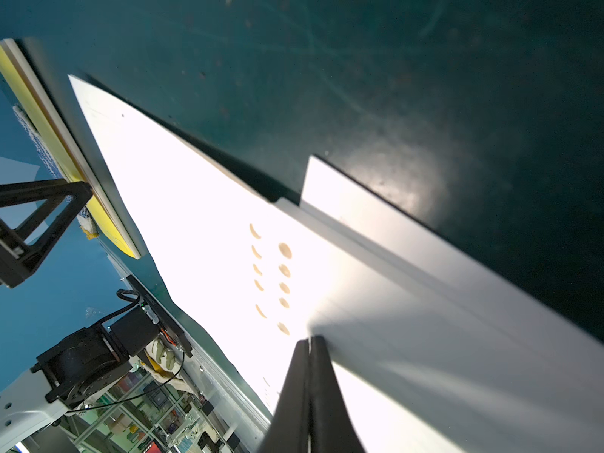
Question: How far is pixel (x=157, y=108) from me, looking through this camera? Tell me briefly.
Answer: Pixel (x=157, y=108) has a depth from the camera of 94 millimetres.

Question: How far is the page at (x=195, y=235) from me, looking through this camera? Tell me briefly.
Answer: The page at (x=195, y=235) has a depth from the camera of 128 millimetres.

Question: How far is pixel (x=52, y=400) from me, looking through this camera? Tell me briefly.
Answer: Pixel (x=52, y=400) has a depth from the camera of 337 millimetres.

